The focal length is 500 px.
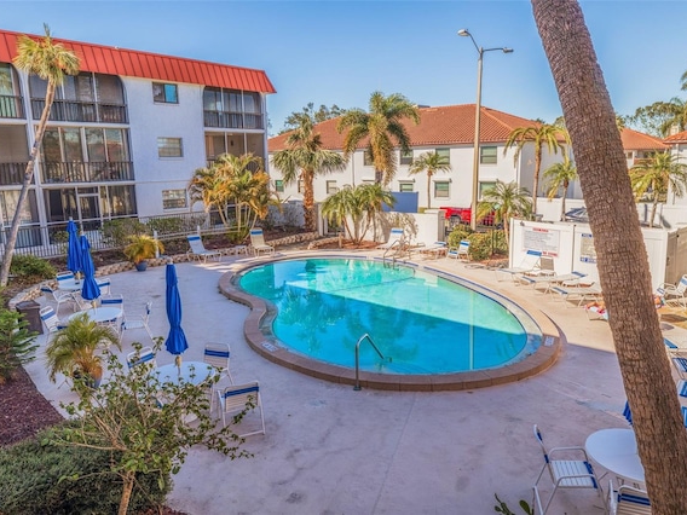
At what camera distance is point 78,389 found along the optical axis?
419 cm

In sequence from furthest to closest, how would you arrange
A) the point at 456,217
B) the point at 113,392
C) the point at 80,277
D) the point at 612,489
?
1. the point at 456,217
2. the point at 80,277
3. the point at 612,489
4. the point at 113,392

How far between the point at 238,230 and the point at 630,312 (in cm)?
2124

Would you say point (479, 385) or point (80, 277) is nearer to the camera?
point (479, 385)

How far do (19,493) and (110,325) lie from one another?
7.36m

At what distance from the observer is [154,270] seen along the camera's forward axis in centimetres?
1932

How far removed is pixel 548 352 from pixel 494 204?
32.9 feet

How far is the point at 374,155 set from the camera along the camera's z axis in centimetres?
2469

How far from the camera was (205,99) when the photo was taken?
28838 mm

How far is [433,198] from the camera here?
36.8 m

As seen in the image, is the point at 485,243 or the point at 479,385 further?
the point at 485,243

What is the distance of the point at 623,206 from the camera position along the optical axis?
3.40 m

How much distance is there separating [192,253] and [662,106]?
5269cm

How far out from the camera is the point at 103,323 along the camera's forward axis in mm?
11632

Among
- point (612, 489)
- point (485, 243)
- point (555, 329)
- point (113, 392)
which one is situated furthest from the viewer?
point (485, 243)

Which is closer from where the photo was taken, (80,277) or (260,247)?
(80,277)

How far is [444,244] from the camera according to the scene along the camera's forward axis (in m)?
21.1

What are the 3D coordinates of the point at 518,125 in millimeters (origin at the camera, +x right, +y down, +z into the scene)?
(13178, -9975, 37499)

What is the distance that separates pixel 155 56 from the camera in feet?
85.6

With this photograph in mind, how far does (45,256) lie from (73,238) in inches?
312

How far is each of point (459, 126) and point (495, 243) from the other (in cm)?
1911

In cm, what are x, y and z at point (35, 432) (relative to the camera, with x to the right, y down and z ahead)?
(-429, 244, 710)

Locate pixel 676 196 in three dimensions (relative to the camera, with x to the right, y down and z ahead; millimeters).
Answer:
(17903, -3280, 26548)
